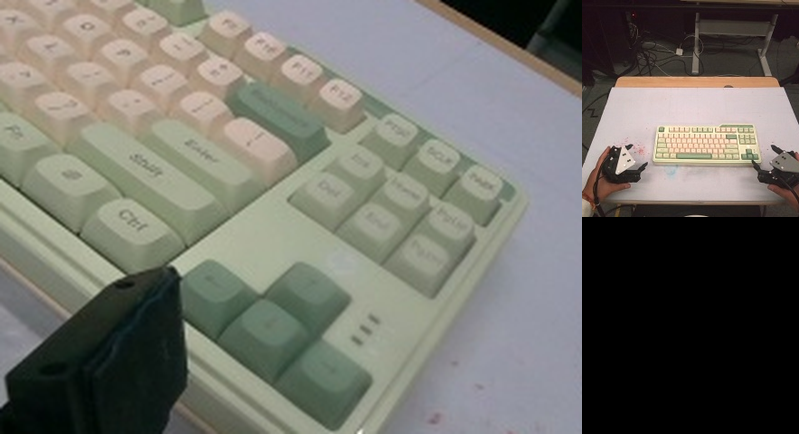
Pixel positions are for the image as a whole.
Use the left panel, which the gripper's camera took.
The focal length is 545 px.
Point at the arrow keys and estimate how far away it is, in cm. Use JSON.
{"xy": [271, 332], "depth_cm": 13.9}
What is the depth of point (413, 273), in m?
0.172
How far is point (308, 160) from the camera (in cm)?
19.6
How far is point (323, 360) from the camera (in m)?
0.139
